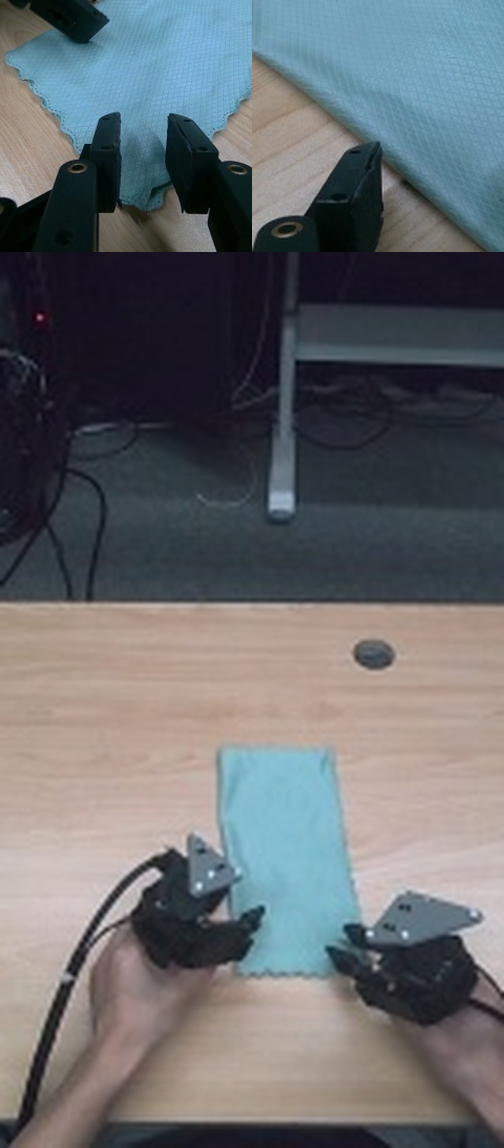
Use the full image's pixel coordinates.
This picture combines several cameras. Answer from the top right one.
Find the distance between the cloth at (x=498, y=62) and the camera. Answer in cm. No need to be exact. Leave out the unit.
13
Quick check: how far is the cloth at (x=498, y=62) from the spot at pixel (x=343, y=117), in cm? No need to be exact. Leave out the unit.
6
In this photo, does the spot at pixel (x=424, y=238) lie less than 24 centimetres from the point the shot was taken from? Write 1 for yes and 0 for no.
1
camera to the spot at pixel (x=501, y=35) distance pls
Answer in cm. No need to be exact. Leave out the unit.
14
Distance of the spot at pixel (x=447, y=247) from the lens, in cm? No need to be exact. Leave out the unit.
10
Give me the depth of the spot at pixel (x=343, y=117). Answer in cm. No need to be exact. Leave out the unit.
13
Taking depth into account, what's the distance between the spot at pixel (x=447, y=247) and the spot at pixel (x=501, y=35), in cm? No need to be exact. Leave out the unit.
9
